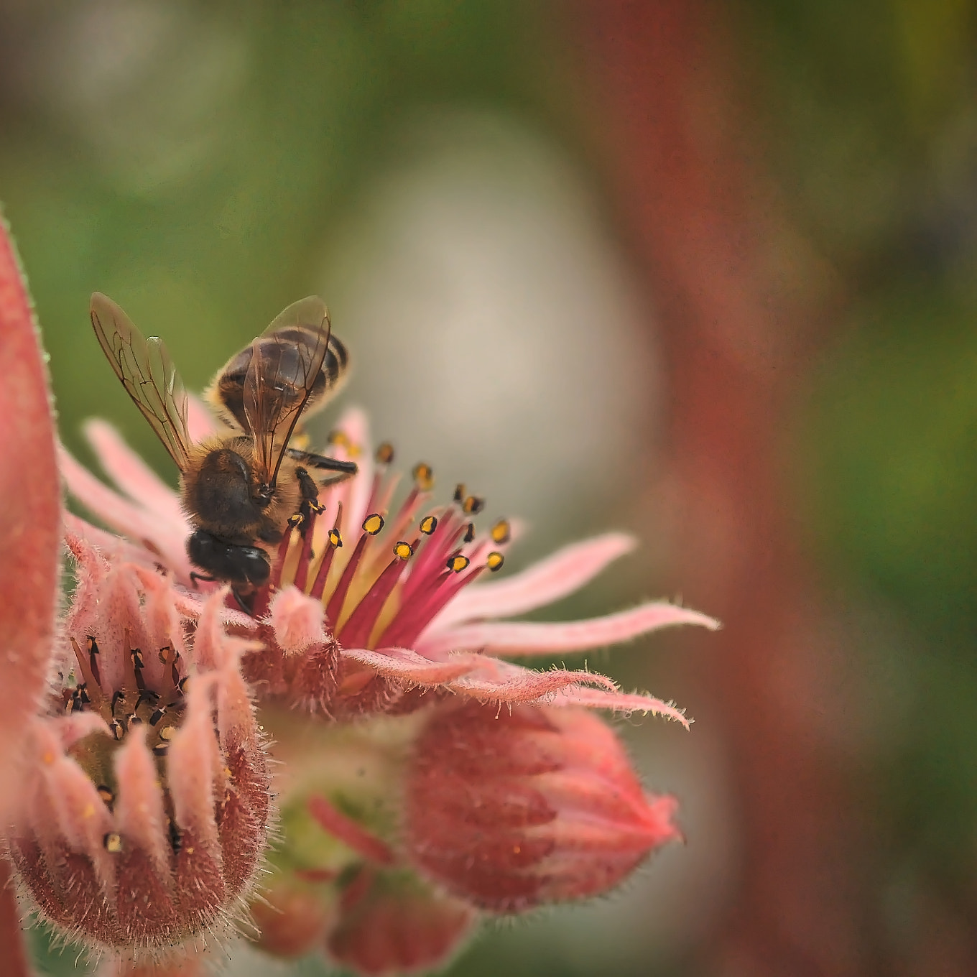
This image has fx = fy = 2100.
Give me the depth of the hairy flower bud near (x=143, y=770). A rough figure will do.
Approximately 0.07 m.
